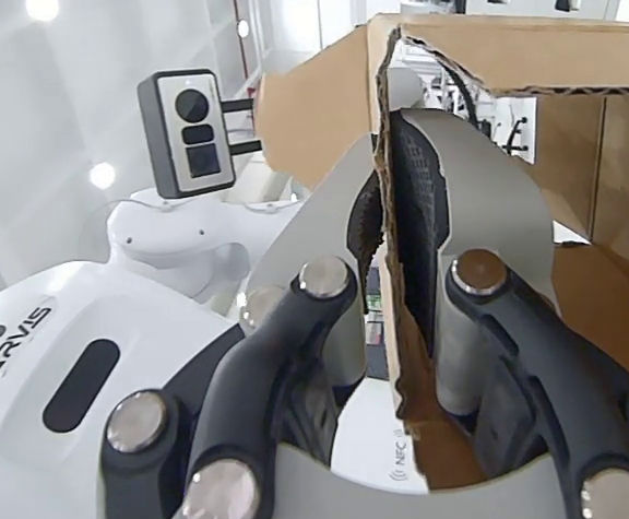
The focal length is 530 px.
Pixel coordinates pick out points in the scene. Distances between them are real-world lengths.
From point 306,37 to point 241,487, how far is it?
897.5cm

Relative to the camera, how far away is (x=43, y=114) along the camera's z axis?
467.9cm

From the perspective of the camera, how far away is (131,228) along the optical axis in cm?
62.1

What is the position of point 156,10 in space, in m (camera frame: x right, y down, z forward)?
(-1.812, -2.729, 5.870)

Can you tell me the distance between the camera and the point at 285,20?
8.223 meters

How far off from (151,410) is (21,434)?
334 millimetres

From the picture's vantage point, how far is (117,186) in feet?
18.339

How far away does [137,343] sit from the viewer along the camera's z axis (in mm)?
438

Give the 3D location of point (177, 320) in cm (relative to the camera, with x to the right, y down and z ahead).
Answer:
(-10.8, 4.6, 46.5)

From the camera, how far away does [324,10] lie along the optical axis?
8.141m

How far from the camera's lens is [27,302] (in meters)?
0.442

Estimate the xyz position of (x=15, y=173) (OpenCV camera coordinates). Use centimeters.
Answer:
(-231.0, -68.6, 453.2)

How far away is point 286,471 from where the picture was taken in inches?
2.91

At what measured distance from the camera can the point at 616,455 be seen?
0.064 metres
